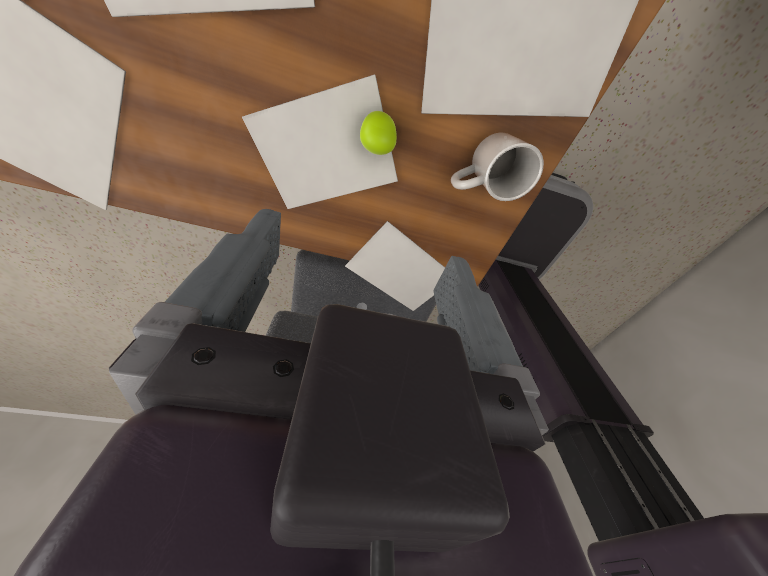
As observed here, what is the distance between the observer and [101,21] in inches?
11.69

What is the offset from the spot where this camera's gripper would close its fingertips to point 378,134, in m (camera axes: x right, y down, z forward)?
(0.004, -0.166, 0.171)

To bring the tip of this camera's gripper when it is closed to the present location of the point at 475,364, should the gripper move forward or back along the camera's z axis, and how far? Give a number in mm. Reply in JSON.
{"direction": "back", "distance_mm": 47}

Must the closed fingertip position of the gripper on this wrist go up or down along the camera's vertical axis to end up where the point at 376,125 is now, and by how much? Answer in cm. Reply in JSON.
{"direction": "up", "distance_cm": 17.6}

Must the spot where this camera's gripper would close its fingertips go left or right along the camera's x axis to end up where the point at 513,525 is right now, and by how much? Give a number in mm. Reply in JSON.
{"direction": "right", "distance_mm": 36}

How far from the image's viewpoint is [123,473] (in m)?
0.044

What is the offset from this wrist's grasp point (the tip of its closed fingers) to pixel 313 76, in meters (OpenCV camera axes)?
(-0.075, -0.237, 0.172)

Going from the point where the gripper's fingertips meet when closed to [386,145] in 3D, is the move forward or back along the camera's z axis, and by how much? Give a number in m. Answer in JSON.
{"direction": "forward", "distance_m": 0.179}

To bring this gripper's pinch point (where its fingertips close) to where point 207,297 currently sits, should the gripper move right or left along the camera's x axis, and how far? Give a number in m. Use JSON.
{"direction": "left", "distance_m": 0.045}

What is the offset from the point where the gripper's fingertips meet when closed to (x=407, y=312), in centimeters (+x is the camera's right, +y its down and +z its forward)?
(9.5, 10.6, 81.4)

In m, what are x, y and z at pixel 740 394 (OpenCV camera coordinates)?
(1.567, 0.468, 1.194)

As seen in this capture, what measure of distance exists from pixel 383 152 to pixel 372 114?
0.142 ft

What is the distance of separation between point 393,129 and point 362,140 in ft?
0.133

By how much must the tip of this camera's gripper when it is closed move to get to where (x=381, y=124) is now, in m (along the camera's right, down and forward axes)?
(0.008, -0.178, 0.170)

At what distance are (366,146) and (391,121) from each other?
0.137ft

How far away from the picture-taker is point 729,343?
4.129 ft

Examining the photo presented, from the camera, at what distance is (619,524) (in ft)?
1.547

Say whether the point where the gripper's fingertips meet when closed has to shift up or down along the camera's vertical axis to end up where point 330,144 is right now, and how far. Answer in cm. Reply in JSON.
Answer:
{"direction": "up", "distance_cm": 17.9}

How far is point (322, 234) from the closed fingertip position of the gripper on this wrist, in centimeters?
33.2

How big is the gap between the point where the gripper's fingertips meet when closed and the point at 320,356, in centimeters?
11.5
